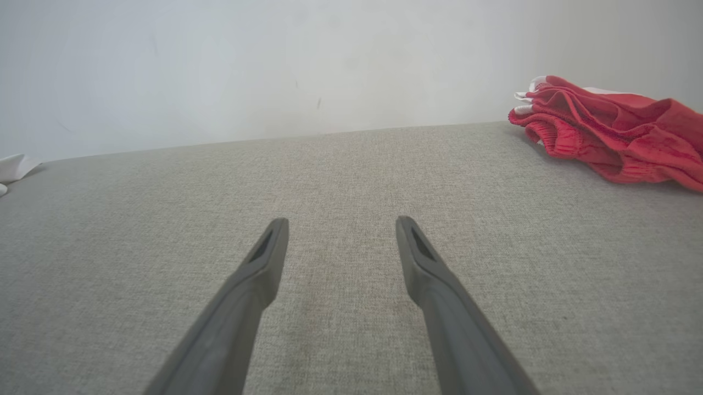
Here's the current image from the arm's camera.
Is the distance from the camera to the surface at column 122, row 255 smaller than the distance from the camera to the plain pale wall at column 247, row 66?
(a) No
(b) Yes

b

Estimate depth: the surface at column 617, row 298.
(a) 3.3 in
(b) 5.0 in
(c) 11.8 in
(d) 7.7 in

b

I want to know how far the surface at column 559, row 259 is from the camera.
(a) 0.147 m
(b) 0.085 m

a

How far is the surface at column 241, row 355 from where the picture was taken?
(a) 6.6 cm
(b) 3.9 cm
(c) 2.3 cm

a

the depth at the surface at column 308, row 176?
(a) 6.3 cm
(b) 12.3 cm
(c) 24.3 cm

c

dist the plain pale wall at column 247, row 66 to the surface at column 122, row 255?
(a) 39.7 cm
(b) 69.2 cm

a

